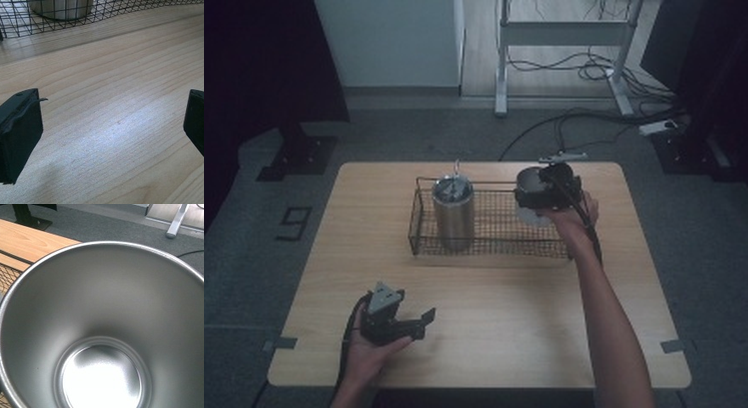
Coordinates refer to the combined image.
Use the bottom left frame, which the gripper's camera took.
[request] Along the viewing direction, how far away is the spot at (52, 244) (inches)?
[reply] 15.7 inches
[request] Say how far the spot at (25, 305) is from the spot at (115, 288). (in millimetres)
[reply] 45 millimetres
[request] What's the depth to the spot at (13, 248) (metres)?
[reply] 0.387 metres
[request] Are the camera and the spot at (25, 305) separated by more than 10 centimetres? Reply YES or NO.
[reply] NO
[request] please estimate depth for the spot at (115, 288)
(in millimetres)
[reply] 95 millimetres
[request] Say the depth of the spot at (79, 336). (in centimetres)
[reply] 10.9 centimetres
